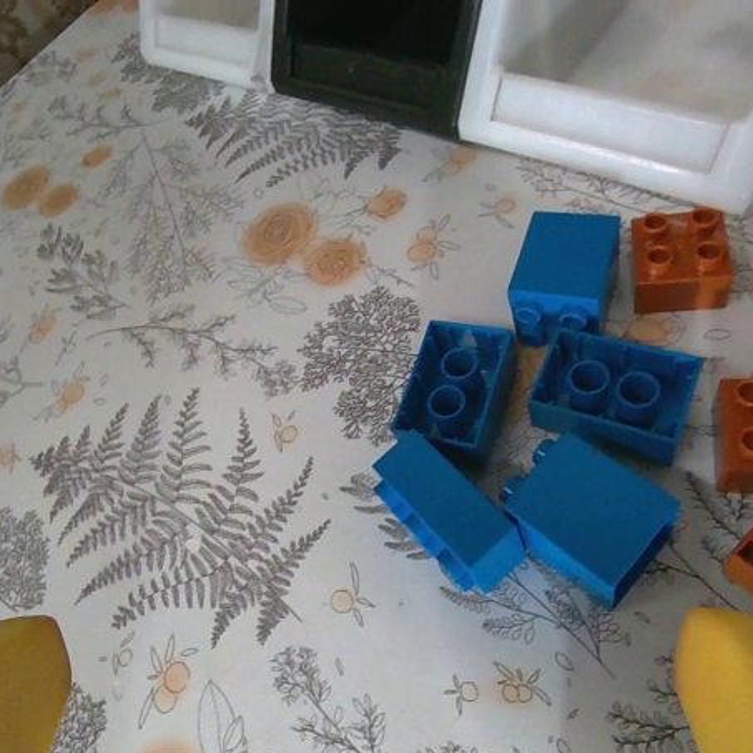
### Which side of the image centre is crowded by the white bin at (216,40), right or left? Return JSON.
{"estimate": "left"}

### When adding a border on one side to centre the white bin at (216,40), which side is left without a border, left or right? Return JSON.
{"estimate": "right"}

